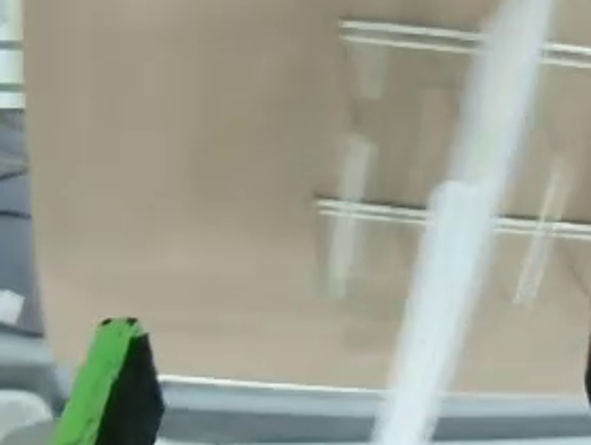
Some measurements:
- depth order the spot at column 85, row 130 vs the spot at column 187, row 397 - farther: the spot at column 187, row 397
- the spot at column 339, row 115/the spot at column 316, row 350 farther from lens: the spot at column 316, row 350
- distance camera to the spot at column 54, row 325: 41 cm
